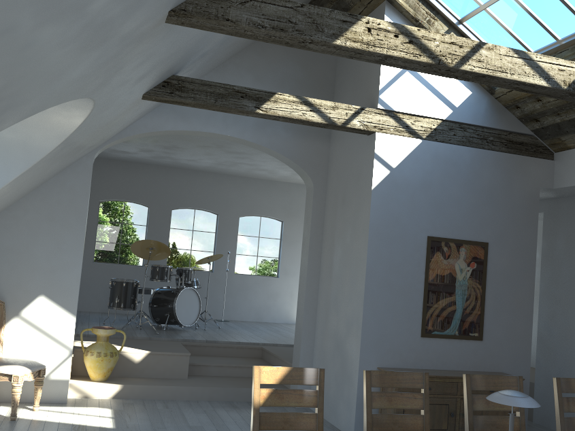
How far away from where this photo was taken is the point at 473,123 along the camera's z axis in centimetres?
658

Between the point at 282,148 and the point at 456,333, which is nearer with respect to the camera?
the point at 456,333

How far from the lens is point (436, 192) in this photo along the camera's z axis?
21.0 feet

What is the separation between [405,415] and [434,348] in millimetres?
2440

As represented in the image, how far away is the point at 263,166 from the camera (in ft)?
35.9

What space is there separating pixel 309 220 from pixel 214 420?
2574 mm

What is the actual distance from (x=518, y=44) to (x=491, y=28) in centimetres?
31

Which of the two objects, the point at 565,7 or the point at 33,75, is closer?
the point at 33,75

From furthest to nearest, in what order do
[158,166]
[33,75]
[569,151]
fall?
[158,166], [569,151], [33,75]

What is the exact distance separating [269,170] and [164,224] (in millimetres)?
2388

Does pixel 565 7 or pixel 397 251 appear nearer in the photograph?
pixel 565 7

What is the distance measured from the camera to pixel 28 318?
6.26 metres

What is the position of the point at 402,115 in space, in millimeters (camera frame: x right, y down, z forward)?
(1197, -1038, 6336)

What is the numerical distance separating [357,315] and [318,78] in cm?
300

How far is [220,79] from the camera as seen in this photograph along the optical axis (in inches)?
278

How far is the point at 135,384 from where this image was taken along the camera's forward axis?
22.4 feet

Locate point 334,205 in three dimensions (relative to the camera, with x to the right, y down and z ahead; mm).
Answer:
(548, -115, 7080)

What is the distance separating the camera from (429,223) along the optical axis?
634 cm

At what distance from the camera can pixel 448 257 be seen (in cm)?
638

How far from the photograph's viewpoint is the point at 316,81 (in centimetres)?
743

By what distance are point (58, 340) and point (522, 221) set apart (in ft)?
17.0

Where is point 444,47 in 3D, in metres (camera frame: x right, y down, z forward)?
(1.09, -1.16, 4.22)

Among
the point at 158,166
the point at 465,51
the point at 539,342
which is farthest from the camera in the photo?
the point at 158,166
